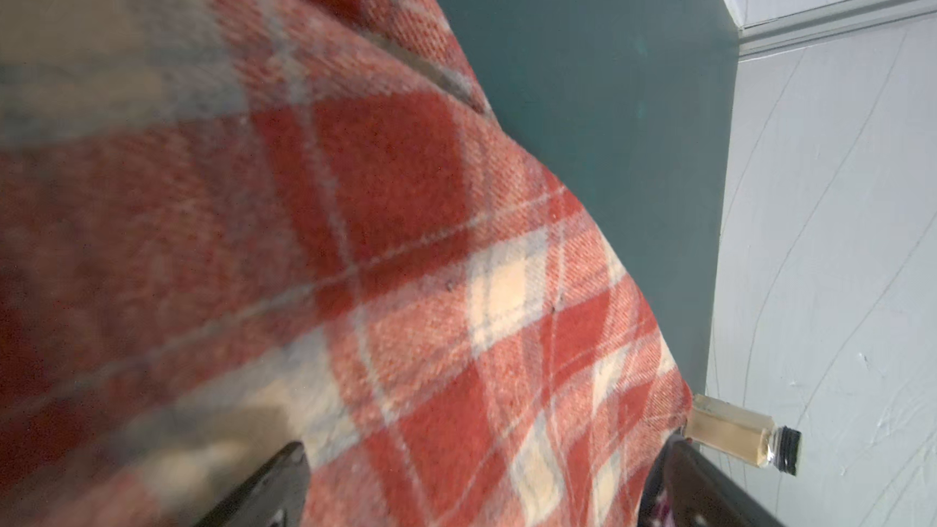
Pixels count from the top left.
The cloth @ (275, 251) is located 7.4 cm from the end effector's fingertips.
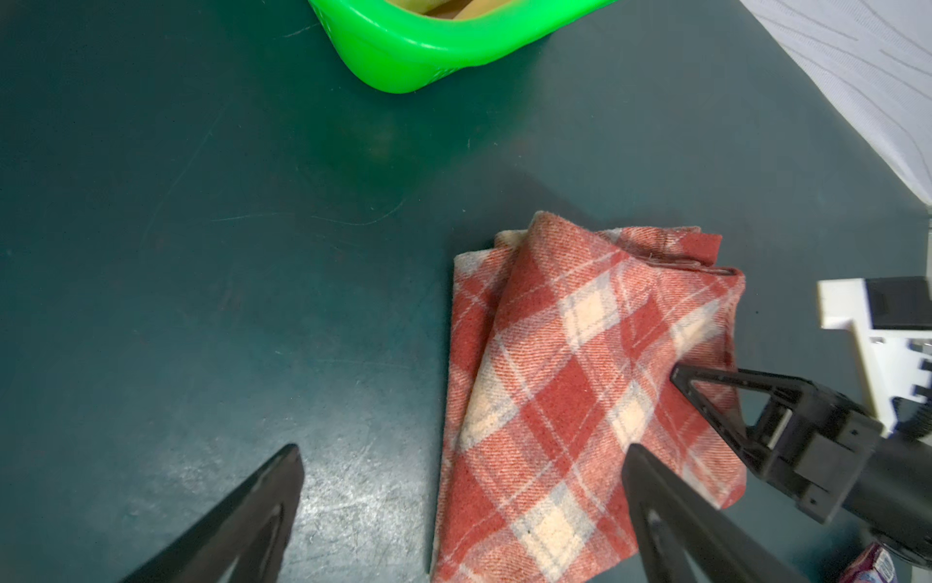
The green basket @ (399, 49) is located 13.8 cm from the end effector's fingertips.
